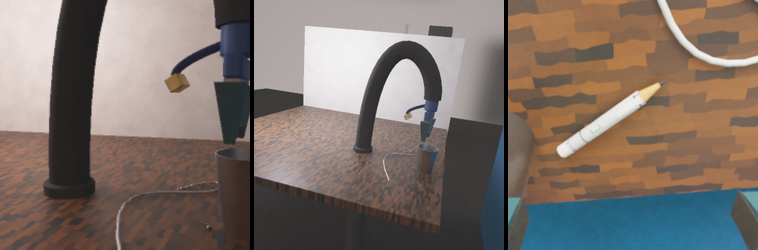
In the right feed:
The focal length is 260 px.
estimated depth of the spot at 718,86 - 191 millimetres
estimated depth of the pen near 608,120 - 188 millimetres
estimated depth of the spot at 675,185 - 237 millimetres
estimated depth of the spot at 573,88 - 185 millimetres
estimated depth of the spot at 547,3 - 156 millimetres
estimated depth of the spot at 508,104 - 188 millimetres
